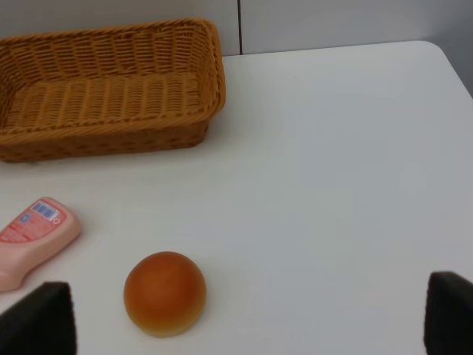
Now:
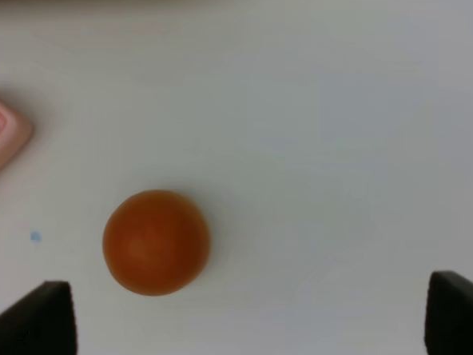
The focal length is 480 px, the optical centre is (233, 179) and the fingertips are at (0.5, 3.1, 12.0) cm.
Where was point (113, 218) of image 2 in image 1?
[133, 270]
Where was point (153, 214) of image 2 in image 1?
[164, 260]
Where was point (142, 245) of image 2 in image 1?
[155, 280]
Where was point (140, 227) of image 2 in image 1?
[153, 267]
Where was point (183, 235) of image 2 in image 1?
[185, 274]
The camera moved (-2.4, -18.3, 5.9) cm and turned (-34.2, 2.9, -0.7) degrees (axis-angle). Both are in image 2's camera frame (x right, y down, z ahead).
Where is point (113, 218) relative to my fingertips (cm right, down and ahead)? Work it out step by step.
Same point in image 1: (133, 270)
Lens distortion: small
Corrected for the turn = (133, 270) rotated by (34.2, -2.9, 0.7) degrees = (99, -32)
Parallax in y = -32 - 218 = -250 px
Pixels from centre = -32 - 179 = -211 px
Depth = (focal length · move down - pixels from centre · move ahead) / parallax = (480 · (-18.3) - (-211) · 5.9) / (-250) = (-8784 - (-1244.9)) / (-250) = -7539.1 / (-250) = 30.2 cm
Right of the camera = (x - centre x) · depth / focal length = (113 - 233) · 30.2 / 480 = -7.5 cm
Down from the camera = (y - centre y) · depth / focal length = (218 - 179) · 30.2 / 480 = 2.5 cm
Offset = (right, down, depth) - fingertips = (-7.5, 2.5, 30.2) - (0.5, 3.1, 12.0) = (-8.0, -0.6, 18.2) cm
If I closed now, would that point be between the fingertips? no
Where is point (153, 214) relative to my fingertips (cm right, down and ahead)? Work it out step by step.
Same point in image 1: (164, 260)
Lens distortion: small
Corrected for the turn = (164, 260) rotated by (34.2, -2.9, 0.7) degrees = (132, -43)
Parallax in y = -43 - 214 = -257 px
Pixels from centre = -43 - 179 = -222 px
Depth = (focal length · move down - pixels from centre · move ahead) / parallax = (480 · (-18.3) - (-222) · 5.9) / (-257) = (-8784 - (-1309.8)) / (-257) = -7474.2 / (-257) = 29.1 cm
Right of the camera = (x - centre x) · depth / focal length = (153 - 233) · 29.1 / 480 = -4.8 cm
Down from the camera = (y - centre y) · depth / focal length = (214 - 179) · 29.1 / 480 = 2.1 cm
Offset = (right, down, depth) - fingertips = (-4.8, 2.1, 29.1) - (0.5, 3.1, 12.0) = (-5.3, -1.0, 17.1) cm
If I closed now, would that point be between the fingertips? no
